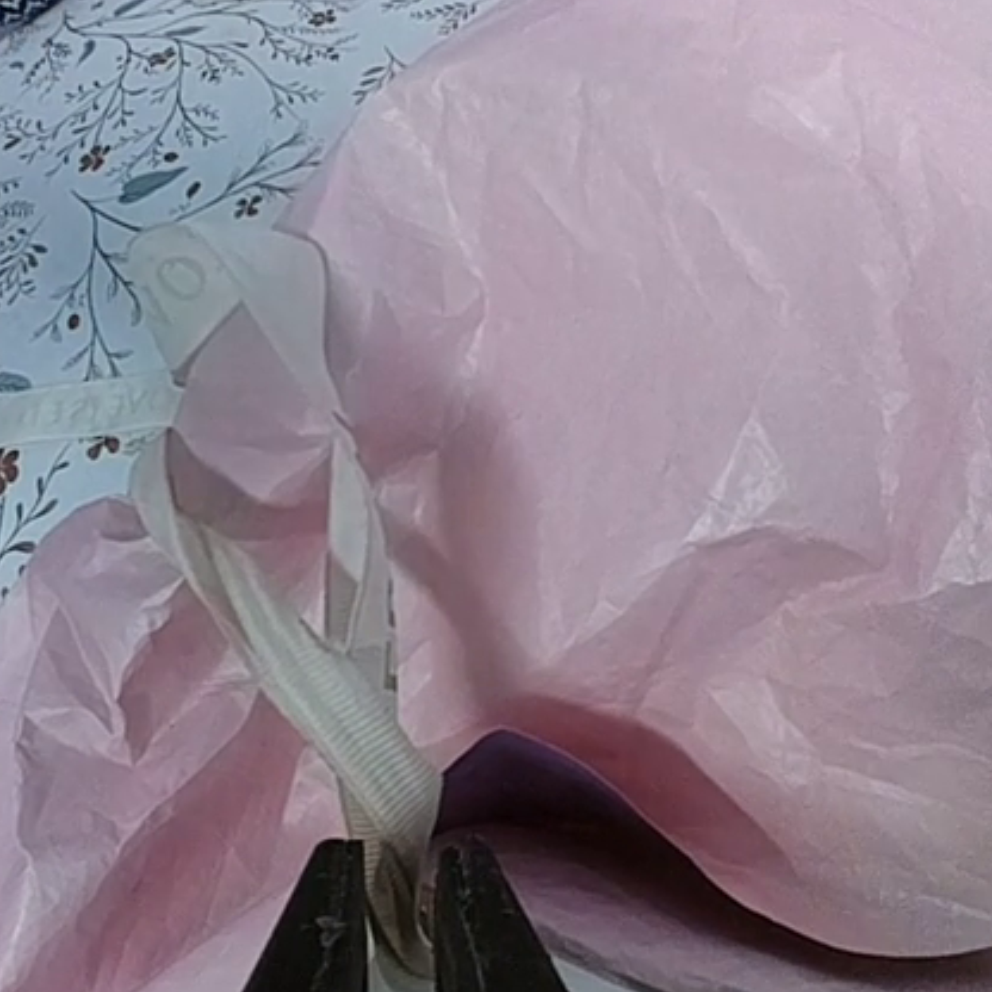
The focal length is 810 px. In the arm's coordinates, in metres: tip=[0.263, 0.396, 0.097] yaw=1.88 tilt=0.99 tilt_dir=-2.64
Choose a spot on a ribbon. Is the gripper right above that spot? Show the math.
Ribbon: at (313, 695)
Where the gripper would land: (398, 868)
Gap right in the picture ≈ -0.009 m
Gap up in the picture ≈ 0.023 m
Picture right, in the arm's axes = (cos(yaw), sin(yaw)) = (cos(1.88), sin(1.88)) = (-0.304, 0.953)
Picture up, in the arm's axes = (-sin(yaw), cos(yaw)) = (-0.953, -0.304)
Move = gap right · picture right + gap up · picture up = -0.009 · (-0.304, 0.953) + 0.023 · (-0.953, -0.304) = (-0.019, -0.016) m
New position = tip + move = (0.263, 0.396) + (-0.019, -0.016) = (0.244, 0.380) m
Distance to move = √((-0.019)² + (-0.016)²) = 0.025 m
Lined up (within 0.02 m)? 0.025 ≥ 0.02, so no
